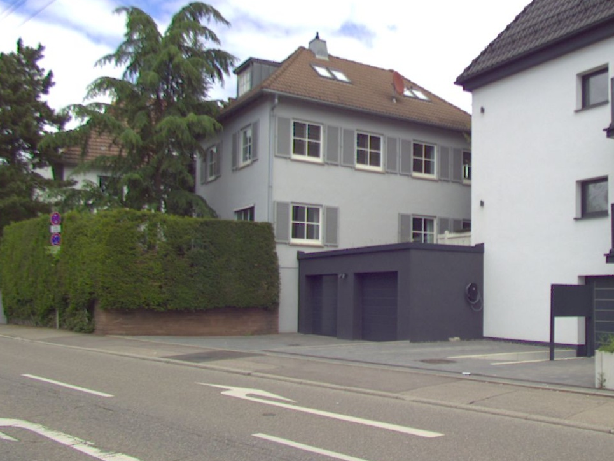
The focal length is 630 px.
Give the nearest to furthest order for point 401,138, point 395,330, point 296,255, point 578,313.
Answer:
1. point 578,313
2. point 395,330
3. point 296,255
4. point 401,138

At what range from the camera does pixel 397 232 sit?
24.7m

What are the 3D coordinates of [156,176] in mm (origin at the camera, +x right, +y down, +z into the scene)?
(-5634, -1993, 25412)

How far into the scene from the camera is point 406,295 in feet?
54.4

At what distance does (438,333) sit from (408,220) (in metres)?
8.79

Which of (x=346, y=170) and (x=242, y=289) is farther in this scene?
(x=346, y=170)

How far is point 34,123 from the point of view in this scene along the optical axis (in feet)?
102

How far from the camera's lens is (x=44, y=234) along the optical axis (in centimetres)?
2228

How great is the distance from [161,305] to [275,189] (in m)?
5.50

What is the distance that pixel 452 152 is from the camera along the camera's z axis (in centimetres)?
2623

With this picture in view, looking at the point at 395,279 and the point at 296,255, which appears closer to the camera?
the point at 395,279

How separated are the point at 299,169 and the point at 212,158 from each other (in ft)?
22.4

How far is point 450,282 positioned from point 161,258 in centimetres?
882

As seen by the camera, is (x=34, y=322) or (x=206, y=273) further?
(x=34, y=322)

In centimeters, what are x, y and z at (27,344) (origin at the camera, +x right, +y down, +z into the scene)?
(-721, 293, 1764)

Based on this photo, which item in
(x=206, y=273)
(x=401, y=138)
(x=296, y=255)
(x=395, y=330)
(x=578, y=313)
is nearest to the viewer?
(x=578, y=313)

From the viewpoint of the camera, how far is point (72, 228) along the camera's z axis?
21.0 meters

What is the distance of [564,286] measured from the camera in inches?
591

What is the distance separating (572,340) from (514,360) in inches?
147

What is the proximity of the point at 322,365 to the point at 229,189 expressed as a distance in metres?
14.9

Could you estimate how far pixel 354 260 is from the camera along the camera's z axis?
63.3ft

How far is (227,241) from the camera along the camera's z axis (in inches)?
823

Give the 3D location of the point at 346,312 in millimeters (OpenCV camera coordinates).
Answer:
(1248, 2436, 19367)
